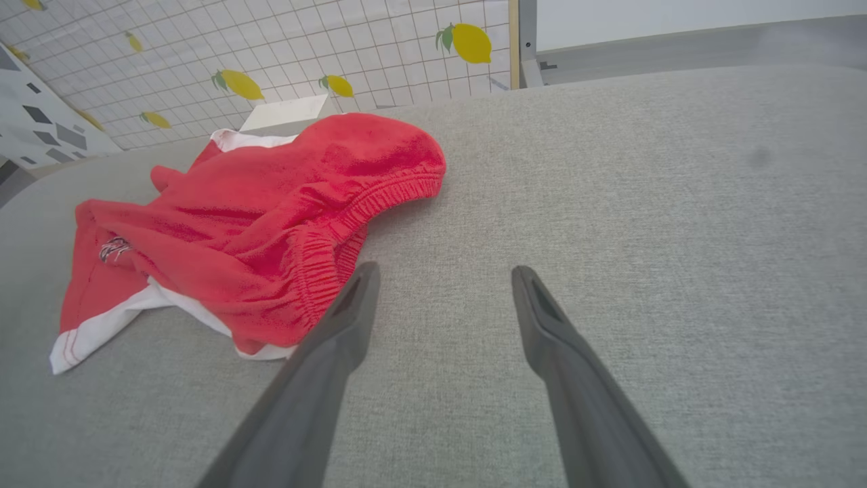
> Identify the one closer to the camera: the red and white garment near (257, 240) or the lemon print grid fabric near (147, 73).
The red and white garment.
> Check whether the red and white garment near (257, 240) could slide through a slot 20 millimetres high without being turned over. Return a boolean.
False
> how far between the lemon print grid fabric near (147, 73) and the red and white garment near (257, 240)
Around 986 millimetres.
